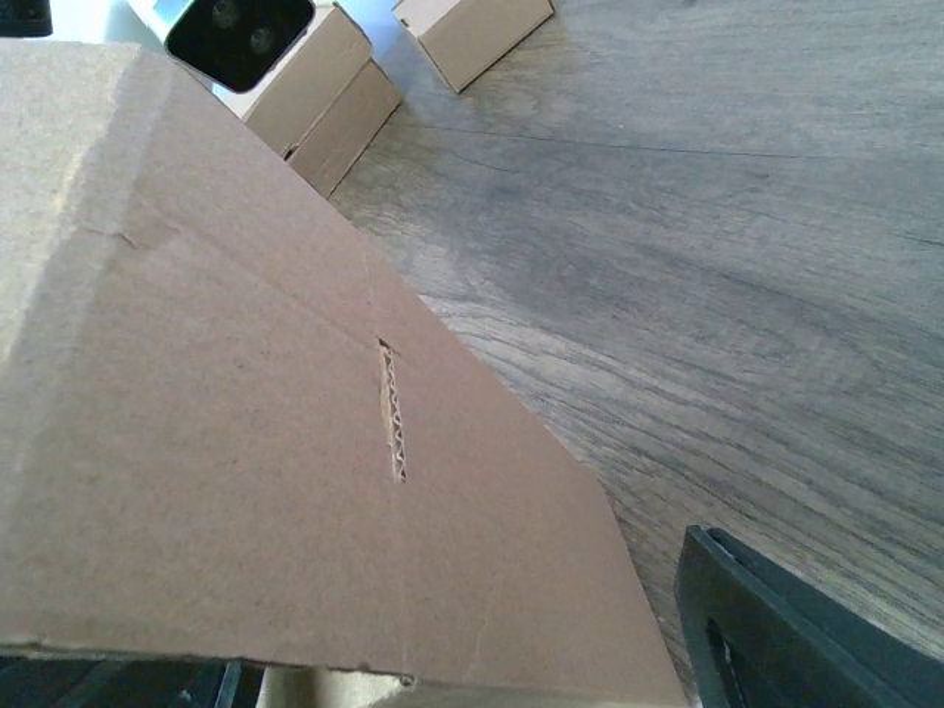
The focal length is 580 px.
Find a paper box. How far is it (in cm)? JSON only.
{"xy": [339, 136], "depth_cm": 55.3}
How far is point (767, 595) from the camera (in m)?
0.072
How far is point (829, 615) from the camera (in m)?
0.064
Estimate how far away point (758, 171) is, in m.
0.307
